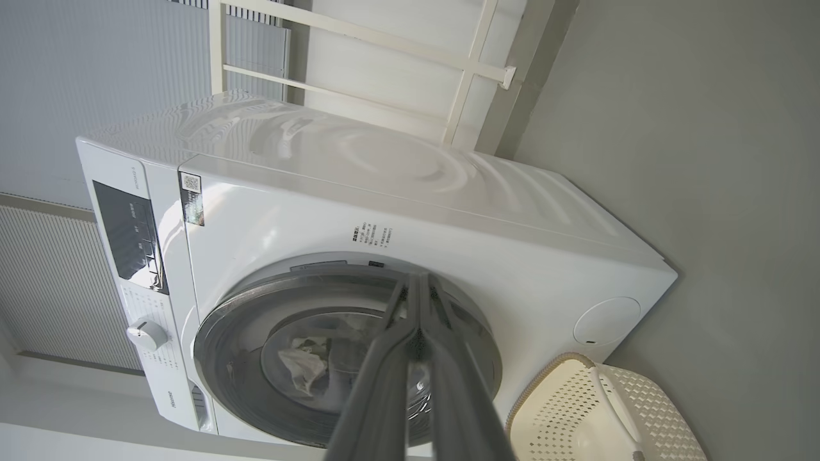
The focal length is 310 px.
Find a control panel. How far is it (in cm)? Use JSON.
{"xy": [127, 231], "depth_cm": 37.9}
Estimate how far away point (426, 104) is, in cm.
106.2
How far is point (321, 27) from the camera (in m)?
0.852
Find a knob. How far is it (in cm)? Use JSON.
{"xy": [146, 334], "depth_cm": 45.2}
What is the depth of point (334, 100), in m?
1.040
